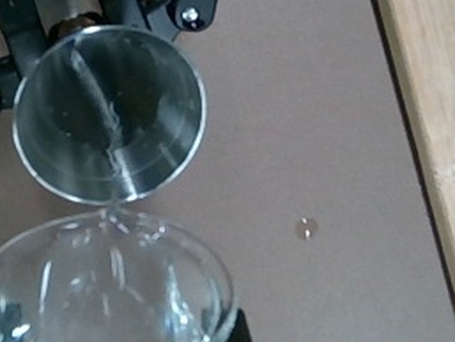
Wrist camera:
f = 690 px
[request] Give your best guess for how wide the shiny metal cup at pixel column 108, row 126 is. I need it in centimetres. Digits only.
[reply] 4.3
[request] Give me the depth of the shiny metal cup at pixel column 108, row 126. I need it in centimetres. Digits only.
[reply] 15.8
